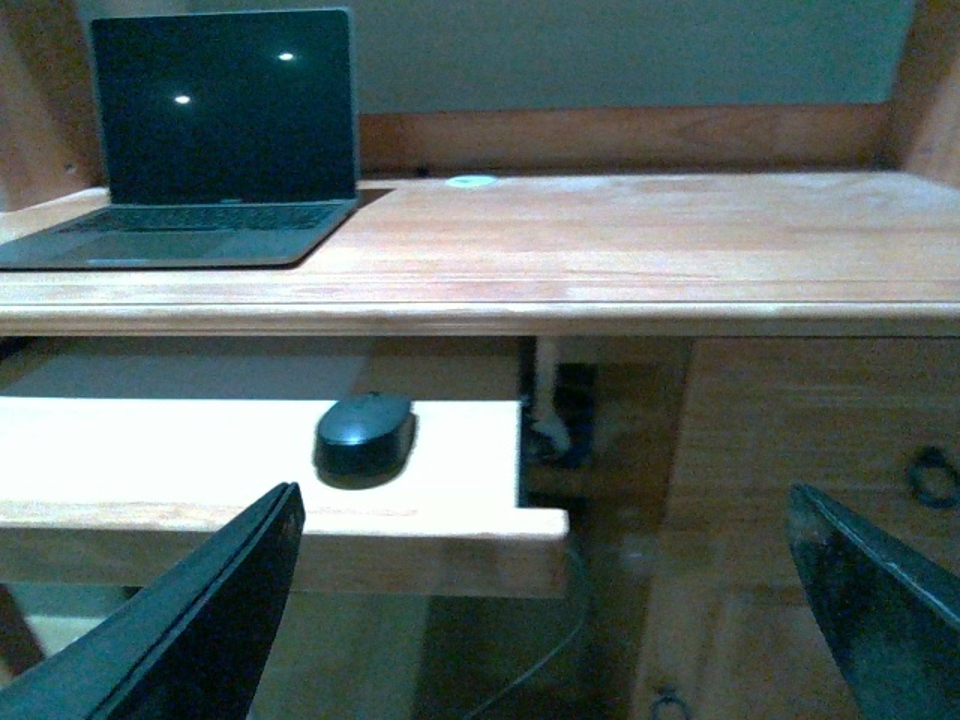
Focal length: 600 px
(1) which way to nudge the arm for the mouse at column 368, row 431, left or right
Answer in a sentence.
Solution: With the gripper as reference, the mouse at column 368, row 431 sits to the left.
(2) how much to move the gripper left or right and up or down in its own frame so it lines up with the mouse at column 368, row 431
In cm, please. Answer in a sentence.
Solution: The alignment correction needed for the mouse at column 368, row 431 in the end effector's frame is 7.7 cm left and 14.7 cm down.
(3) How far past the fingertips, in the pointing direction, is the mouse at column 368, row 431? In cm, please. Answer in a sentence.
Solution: Moving straight along its axis, the tool tip reaches the level of the mouse at column 368, row 431 after 22.1 cm.
